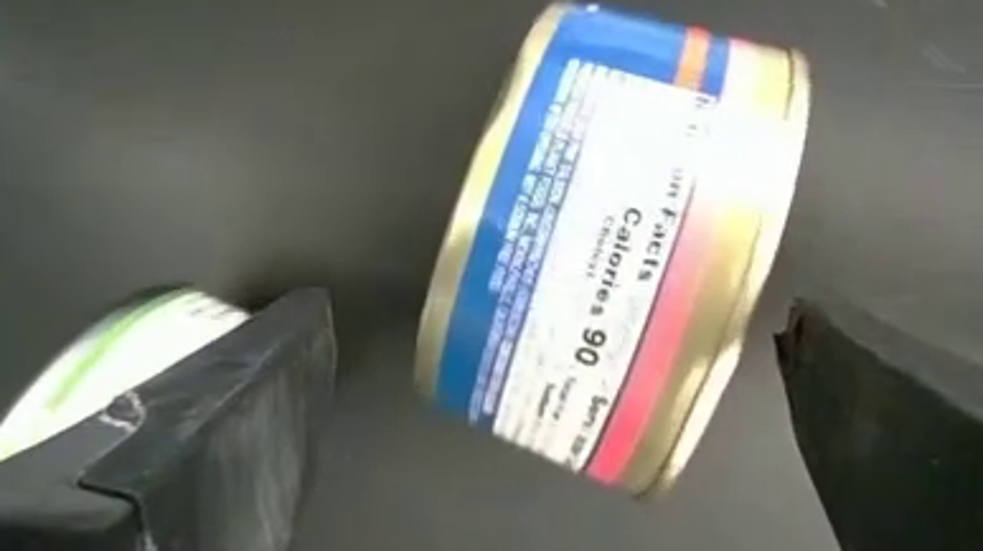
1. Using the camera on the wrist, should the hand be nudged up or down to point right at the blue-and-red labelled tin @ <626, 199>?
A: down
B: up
B: up
